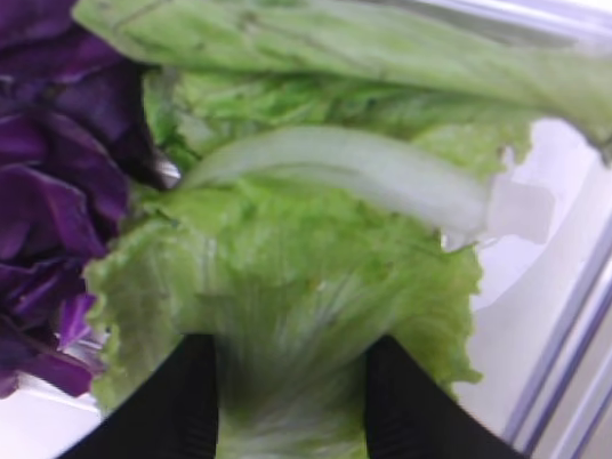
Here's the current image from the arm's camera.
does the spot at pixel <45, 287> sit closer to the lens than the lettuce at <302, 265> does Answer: No
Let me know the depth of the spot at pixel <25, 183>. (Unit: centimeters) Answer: Depth: 11.0 centimeters.
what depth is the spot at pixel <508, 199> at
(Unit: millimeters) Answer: 128 millimeters.
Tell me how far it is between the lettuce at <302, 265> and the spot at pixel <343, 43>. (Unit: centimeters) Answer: 3.9 centimeters
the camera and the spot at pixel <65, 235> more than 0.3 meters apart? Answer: No
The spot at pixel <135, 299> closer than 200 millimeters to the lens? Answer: Yes
